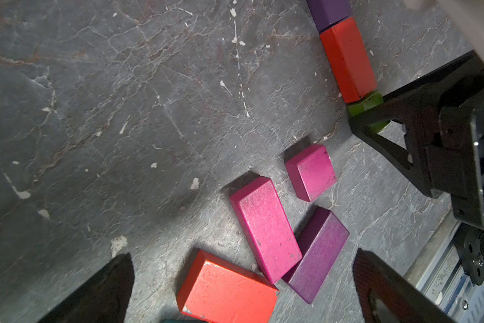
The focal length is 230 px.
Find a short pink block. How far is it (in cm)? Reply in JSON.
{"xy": [310, 169], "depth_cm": 17.0}
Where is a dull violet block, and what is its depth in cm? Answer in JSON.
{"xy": [323, 236], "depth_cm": 17.6}
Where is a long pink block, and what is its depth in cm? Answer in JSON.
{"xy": [255, 201], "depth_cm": 15.1}
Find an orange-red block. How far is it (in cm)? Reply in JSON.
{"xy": [227, 297], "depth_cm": 14.1}
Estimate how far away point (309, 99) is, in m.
0.191
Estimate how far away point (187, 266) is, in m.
0.146
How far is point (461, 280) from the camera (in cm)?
28.4
